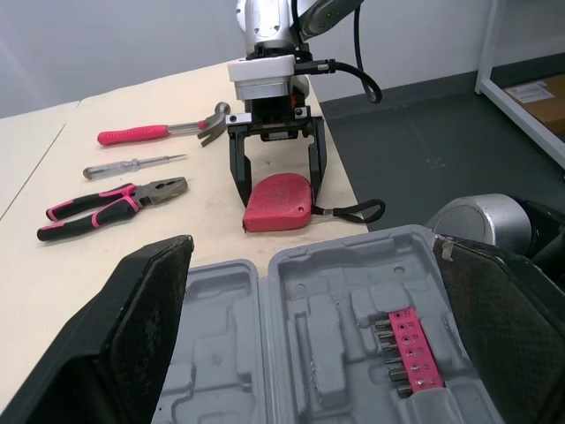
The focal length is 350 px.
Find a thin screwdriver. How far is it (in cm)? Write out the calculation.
Pixel: (116, 168)
Opposite edges: (83, 174), (185, 156)
Size in the image = sqrt((185 - 83)^2 + (174 - 156)^2) = 104 px
Actual size ≈ 12.6 cm
Distance = focal length * actual size / size in the image = 350 * 12.6 / 104 = 42.4 cm
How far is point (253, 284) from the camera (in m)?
0.242
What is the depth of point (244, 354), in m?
0.215
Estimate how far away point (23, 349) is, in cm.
26.6
